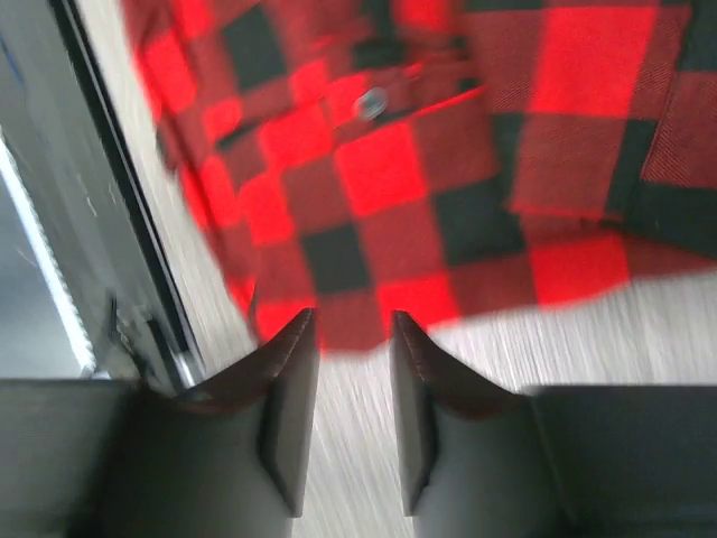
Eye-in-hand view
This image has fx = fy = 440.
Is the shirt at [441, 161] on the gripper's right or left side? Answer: Going by the photo, right.
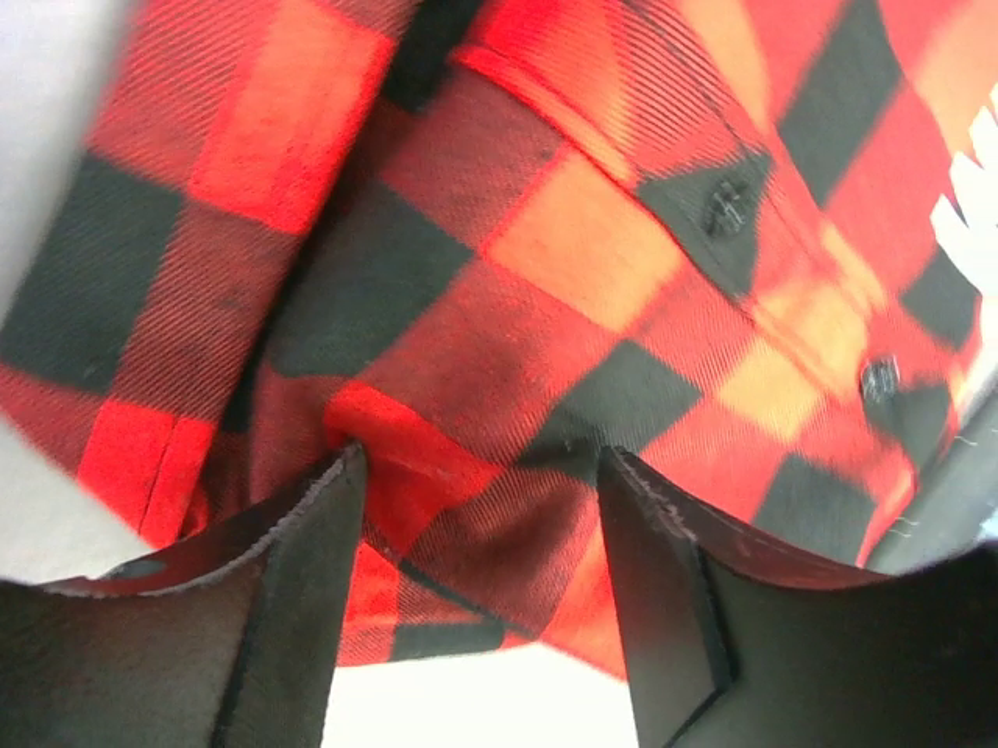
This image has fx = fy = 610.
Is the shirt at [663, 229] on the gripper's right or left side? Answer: Going by the photo, right.
